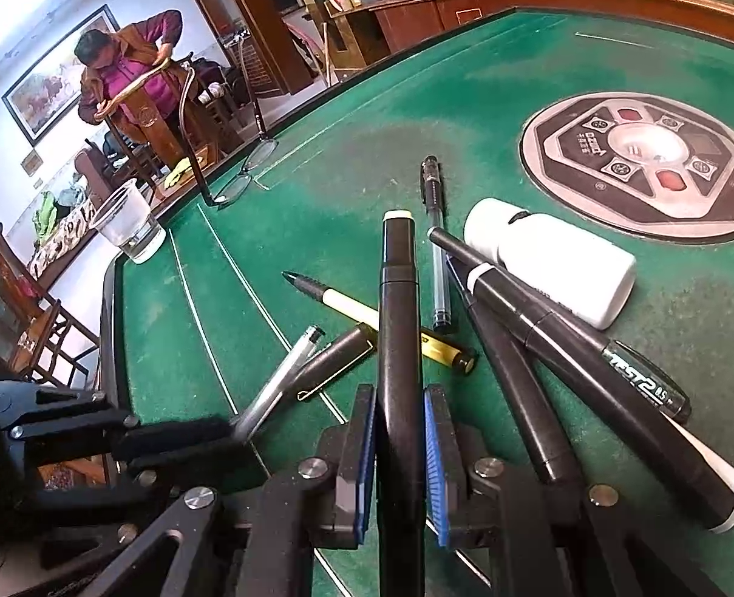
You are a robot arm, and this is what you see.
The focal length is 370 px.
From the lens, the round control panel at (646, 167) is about 17.8 cm away.
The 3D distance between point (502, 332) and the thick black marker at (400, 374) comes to 5.1 cm.
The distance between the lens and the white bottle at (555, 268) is 13.4 cm.
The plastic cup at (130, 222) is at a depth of 34.4 cm.
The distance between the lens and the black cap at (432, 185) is 23.0 cm.
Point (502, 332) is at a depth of 14.1 cm.
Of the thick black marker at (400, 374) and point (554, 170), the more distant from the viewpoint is point (554, 170).
